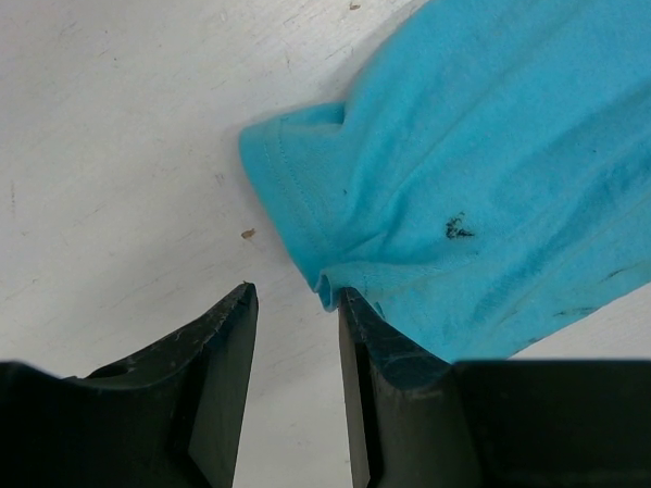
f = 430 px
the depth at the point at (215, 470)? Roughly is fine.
0.09 metres.
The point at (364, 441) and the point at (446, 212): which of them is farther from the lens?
The point at (446, 212).
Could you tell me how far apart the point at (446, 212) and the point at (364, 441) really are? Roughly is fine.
0.12 metres.
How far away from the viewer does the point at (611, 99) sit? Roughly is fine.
0.18 metres.
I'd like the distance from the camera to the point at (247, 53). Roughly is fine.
0.17 metres.
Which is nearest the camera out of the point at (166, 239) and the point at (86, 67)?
The point at (86, 67).
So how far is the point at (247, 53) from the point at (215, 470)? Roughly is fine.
0.15 metres.
